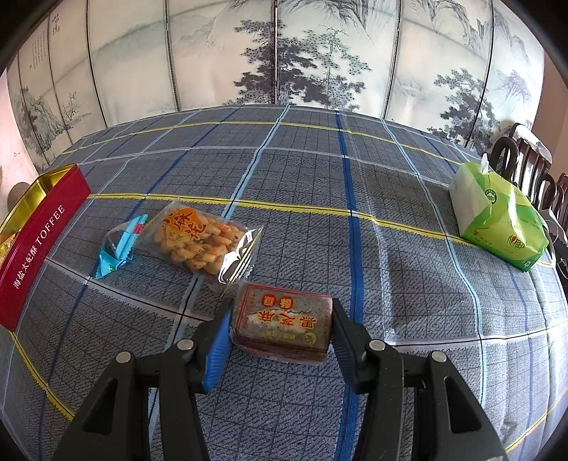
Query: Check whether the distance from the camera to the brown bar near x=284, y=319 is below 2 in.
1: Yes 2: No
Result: 2
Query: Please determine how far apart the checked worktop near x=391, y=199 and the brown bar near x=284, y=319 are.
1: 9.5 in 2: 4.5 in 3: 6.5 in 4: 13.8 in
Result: 3
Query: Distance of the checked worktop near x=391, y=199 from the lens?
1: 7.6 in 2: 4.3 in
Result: 1
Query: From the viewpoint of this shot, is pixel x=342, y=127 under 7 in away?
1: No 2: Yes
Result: 1
